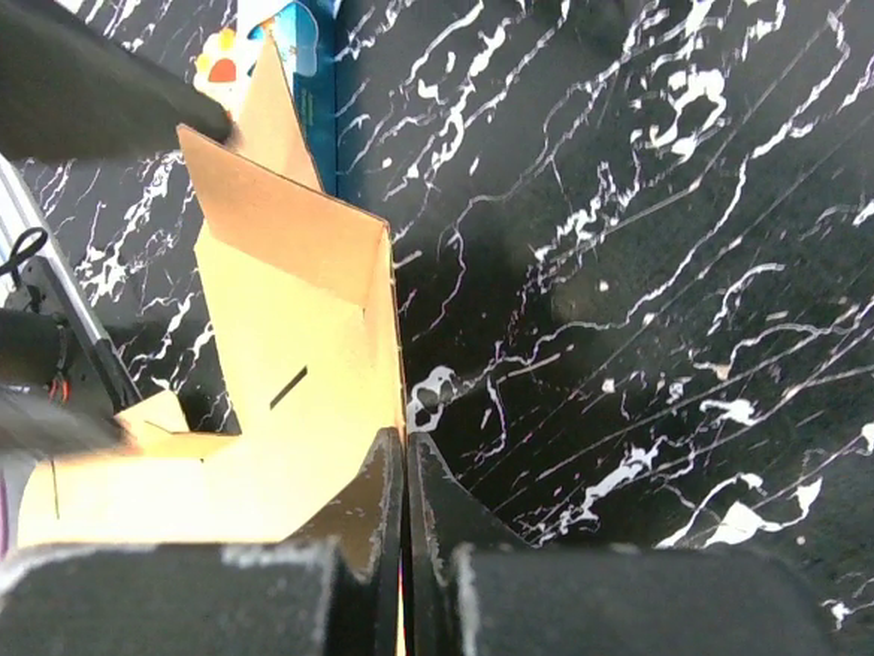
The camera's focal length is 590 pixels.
Which way — left or right — should the gripper slide to line up with the thin cardboard @ (295, 265)?
left

To place the box @ (302, 26) at the thin cardboard @ (295, 265), would a person move it down or up in the picture?
down

Is the box @ (302, 26) at a smaller or larger distance from the camera than the thin cardboard @ (295, 265)? Say closer or farther.
farther

Suppose the gripper doesn't move. Would the box @ (302, 26) need to move left to come in line with it?
no

